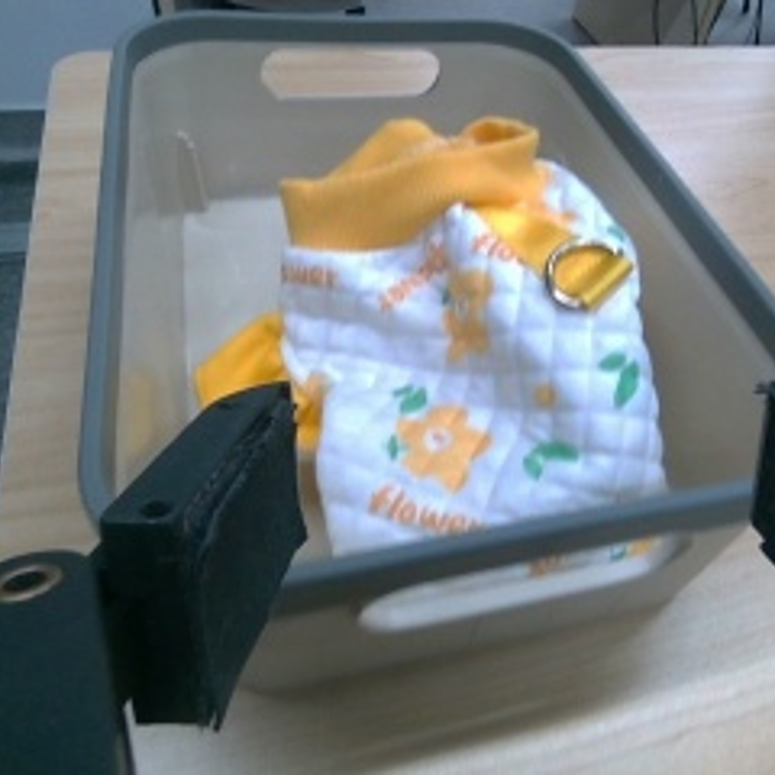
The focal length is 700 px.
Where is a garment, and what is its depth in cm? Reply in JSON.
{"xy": [476, 379], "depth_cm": 21.5}
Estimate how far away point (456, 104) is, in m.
0.347
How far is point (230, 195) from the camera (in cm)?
34.8
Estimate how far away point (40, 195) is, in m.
0.340
